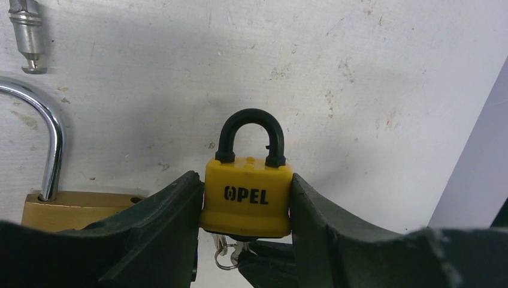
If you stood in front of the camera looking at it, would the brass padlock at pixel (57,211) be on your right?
yes

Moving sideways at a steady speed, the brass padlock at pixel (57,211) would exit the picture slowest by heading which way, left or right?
right

